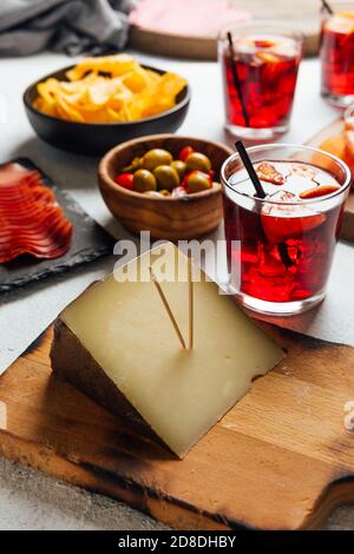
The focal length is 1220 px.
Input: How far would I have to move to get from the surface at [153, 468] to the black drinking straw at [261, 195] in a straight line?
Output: 0.22 m
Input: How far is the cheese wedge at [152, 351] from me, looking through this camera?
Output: 0.82 m
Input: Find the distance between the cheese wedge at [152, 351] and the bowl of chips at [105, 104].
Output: 0.37 m
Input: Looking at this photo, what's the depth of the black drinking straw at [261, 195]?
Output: 0.89 m
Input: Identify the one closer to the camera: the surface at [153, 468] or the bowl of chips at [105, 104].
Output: The surface at [153, 468]
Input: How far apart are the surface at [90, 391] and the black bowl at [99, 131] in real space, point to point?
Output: 0.36 m
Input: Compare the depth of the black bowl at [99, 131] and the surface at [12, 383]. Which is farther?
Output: The black bowl at [99, 131]
